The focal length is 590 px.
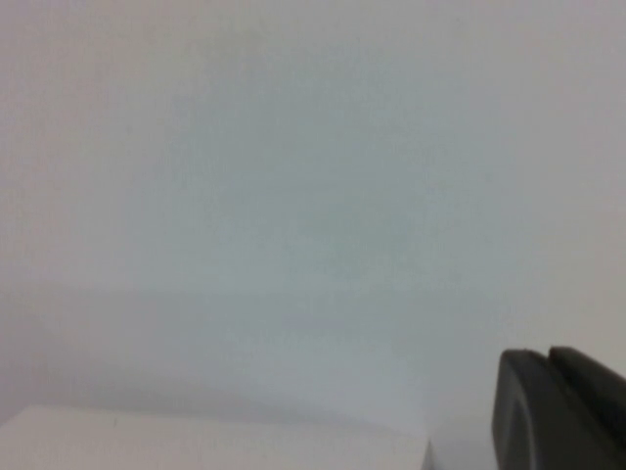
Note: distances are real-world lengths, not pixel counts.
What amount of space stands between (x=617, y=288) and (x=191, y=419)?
48.0 cm

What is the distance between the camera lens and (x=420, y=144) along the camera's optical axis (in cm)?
53.1

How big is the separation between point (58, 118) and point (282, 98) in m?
0.248

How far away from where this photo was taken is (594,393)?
9.2 cm

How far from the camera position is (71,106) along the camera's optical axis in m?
0.614

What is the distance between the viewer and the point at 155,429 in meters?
0.699

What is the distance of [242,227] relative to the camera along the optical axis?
23.81 inches

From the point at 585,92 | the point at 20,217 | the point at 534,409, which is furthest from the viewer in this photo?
the point at 20,217

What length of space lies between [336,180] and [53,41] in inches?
12.53

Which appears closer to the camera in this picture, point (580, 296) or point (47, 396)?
point (580, 296)

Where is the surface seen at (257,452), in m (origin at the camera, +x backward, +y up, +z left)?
(-0.638, -0.226, 0.055)

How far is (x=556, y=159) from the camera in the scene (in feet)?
1.652

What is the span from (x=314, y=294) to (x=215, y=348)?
138 millimetres

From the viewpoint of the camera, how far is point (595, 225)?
0.510 metres

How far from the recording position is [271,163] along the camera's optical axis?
0.574 meters

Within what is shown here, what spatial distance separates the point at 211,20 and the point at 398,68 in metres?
0.178

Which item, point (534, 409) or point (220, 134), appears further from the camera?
point (220, 134)

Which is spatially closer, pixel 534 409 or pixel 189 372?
pixel 534 409

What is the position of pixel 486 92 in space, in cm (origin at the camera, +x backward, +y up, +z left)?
(-50.2, 12.7, -15.0)

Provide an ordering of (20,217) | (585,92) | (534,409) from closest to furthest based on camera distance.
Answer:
(534,409) → (585,92) → (20,217)

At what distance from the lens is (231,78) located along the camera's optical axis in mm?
559

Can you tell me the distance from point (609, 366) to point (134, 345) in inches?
19.63

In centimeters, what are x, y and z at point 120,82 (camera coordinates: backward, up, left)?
(-59.0, 15.9, 18.7)
